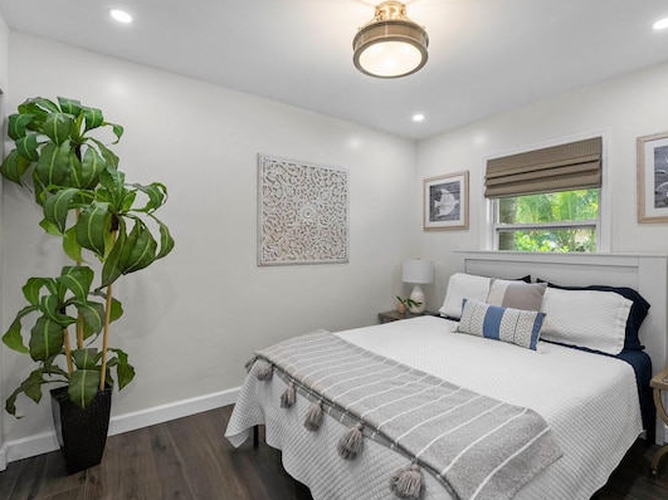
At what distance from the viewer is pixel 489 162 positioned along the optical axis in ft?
11.4

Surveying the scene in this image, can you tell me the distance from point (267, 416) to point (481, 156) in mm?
3021

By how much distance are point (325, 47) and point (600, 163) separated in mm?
2239

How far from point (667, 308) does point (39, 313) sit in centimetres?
409

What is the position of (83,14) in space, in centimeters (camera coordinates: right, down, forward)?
(-141, -133, 213)

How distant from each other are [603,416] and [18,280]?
3307 millimetres

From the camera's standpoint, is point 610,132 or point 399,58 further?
point 610,132

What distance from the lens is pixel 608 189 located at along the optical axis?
2682 mm

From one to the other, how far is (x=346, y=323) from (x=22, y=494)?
2541 millimetres

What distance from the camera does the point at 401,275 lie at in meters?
4.14

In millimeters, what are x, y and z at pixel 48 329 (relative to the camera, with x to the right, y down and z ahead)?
(-1492, 419, 1974)

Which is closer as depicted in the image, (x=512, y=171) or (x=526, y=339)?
(x=526, y=339)

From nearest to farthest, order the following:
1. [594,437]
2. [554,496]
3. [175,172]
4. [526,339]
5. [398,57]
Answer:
[554,496]
[594,437]
[398,57]
[526,339]
[175,172]

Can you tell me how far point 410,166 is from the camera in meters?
4.27

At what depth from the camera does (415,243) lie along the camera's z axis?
4.28m

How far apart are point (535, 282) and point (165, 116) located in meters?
3.23

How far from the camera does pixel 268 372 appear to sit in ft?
6.89

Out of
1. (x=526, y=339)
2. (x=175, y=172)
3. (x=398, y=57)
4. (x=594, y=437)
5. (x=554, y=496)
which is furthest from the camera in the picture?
(x=175, y=172)

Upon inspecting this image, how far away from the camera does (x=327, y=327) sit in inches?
141

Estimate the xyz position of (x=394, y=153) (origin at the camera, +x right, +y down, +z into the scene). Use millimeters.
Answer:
(694, -1094, 4115)

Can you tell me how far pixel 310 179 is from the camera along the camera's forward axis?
3.43 m

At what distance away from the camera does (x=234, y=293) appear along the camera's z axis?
3064 millimetres
